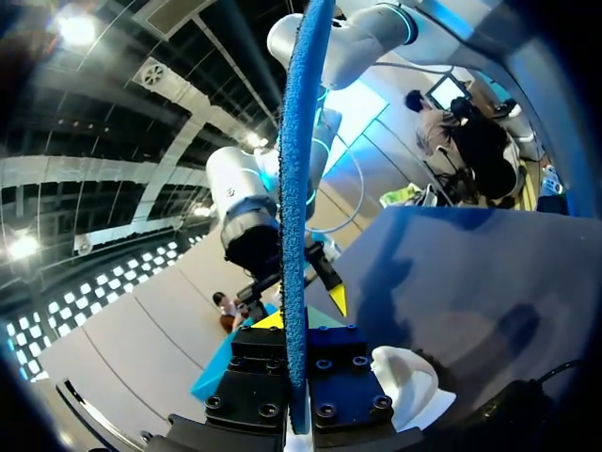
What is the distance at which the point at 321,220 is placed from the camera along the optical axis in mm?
2313

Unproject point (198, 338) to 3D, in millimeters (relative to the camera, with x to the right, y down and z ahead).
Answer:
(-1148, 1231, 1825)

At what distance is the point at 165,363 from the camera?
132.7 centimetres

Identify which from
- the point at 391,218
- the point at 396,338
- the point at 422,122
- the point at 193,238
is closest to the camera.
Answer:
the point at 396,338

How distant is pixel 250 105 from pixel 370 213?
516.5 cm

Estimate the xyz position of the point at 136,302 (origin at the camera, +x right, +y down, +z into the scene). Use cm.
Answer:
(-177.4, 78.6, 152.5)

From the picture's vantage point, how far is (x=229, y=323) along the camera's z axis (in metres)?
2.09

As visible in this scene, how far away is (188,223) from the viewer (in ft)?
21.22

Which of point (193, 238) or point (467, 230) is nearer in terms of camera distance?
point (467, 230)

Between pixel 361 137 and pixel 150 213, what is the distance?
6032 millimetres

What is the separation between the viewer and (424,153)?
1551 mm

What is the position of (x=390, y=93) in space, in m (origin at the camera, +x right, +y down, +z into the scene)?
(0.987, -1.478, 1.610)

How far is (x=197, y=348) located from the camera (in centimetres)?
171.5

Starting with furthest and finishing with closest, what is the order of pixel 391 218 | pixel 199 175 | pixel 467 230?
1. pixel 199 175
2. pixel 391 218
3. pixel 467 230

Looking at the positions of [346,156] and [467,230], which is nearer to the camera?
[467,230]

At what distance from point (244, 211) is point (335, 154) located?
5.791ft

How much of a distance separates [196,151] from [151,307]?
465.9 centimetres

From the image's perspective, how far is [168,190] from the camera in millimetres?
4945

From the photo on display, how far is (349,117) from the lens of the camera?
61.32 inches

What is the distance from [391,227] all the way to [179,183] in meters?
6.11

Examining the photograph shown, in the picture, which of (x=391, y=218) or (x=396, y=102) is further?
(x=396, y=102)

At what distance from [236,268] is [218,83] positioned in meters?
4.51

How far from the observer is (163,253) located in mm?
5207
